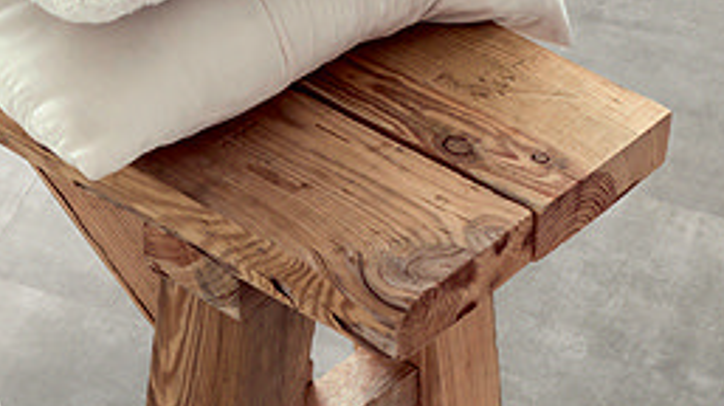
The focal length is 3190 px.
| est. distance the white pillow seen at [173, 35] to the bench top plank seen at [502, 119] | 0.22 m |
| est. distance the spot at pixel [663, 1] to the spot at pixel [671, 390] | 0.48 m |
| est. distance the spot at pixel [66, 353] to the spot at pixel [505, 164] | 0.64 m |
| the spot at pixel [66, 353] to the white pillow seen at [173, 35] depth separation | 0.59 m |
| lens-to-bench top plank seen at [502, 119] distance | 1.96 m |
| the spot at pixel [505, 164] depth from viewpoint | 1.93 m |
